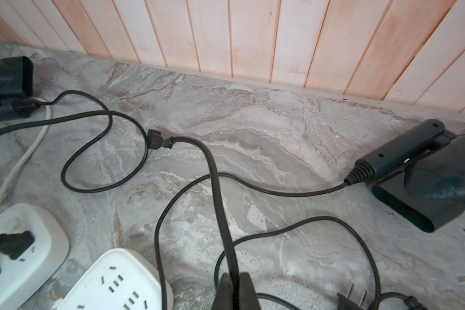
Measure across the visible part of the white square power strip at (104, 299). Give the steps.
Actual size ~ 10.5 cm
Edges: (63, 299), (161, 299)
Size in pixels = 161 - 63 = 98 px
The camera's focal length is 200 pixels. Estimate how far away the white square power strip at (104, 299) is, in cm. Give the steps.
Distance from the camera = focal length * actual size / size in pixels = 200 * 10.5 / 98 = 21.4 cm
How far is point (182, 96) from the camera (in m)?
0.360
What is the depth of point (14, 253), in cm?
22.2
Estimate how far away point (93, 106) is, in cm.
36.2
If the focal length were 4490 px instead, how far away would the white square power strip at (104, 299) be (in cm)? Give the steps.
Distance from the camera = focal length * actual size / size in pixels = 4490 * 10.5 / 98 = 481.1 cm
